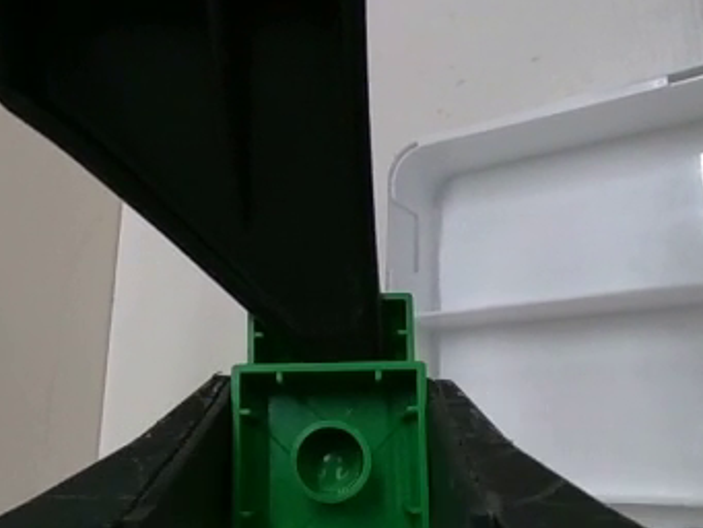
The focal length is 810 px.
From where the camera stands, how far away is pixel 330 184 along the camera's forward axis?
14.1 cm

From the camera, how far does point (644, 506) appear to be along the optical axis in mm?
318

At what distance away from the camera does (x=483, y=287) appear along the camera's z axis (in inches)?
15.31

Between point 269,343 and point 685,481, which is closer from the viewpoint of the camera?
point 269,343

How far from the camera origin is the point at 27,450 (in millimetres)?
522

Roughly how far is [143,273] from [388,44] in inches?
9.41

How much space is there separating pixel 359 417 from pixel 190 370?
1.304 ft

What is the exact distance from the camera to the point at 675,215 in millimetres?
340

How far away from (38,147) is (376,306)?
484mm

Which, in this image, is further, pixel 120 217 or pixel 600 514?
pixel 120 217

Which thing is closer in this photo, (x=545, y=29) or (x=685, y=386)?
(x=685, y=386)

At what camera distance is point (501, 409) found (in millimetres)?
368

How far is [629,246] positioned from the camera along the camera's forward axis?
1.145 ft

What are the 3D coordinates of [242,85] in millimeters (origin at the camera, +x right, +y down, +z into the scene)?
(-18, -30, 137)

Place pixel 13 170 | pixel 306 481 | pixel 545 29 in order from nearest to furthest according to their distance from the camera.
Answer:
pixel 306 481 < pixel 545 29 < pixel 13 170

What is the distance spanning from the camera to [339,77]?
0.448 ft

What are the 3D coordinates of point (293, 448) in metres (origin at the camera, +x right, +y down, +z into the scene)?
(-0.010, 0.032, 0.138)

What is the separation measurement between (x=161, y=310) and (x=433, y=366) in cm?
23.8

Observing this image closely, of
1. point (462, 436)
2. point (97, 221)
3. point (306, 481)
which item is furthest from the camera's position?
point (97, 221)

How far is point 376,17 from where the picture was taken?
1.621ft

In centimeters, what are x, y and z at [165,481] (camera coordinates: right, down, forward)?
(-2.3, 2.7, 9.8)

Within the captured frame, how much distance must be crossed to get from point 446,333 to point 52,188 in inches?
12.73

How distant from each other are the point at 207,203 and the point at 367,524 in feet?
0.206
